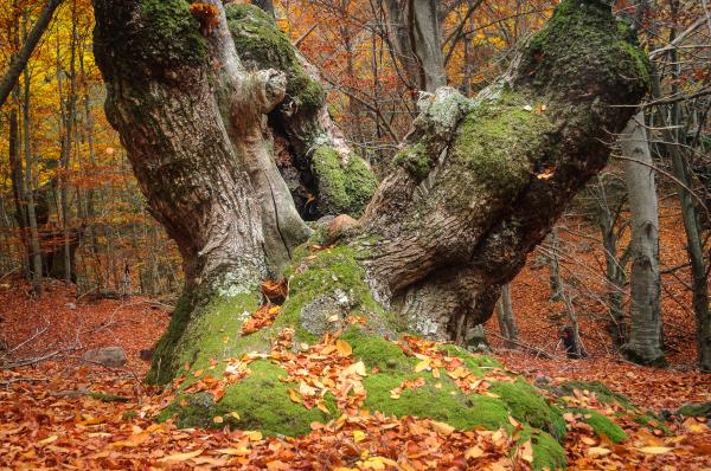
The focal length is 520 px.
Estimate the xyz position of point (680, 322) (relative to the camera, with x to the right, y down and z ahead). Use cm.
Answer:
(882, 236, 1416)

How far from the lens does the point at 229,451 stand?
2.51 metres

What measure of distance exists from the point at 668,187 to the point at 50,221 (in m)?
21.4

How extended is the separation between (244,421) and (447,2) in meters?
10.8

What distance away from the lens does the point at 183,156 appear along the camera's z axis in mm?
4582

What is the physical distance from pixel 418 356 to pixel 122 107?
10.5 feet

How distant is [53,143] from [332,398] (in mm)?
17700

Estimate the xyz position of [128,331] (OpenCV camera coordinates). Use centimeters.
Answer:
(-619, 263, 1423)

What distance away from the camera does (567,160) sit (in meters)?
4.65

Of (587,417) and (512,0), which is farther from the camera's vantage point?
(512,0)

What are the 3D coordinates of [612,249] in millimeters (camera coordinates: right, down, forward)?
(7096, 377, 14445)

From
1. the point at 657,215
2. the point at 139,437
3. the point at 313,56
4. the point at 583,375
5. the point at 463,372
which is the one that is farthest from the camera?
the point at 313,56

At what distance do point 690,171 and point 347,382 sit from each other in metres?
7.67

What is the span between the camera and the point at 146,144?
15.0 ft

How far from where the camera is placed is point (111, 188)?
20.2 metres

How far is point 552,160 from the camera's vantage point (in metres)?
4.64

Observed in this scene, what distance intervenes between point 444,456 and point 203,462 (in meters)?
1.13

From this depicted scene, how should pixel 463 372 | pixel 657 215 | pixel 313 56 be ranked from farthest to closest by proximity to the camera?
1. pixel 313 56
2. pixel 657 215
3. pixel 463 372

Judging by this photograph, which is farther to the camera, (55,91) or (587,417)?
(55,91)

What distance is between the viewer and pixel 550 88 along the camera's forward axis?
4.73 metres

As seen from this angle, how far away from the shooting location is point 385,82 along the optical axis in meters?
12.7

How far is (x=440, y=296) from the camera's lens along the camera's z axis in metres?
4.91

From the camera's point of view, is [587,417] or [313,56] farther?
[313,56]
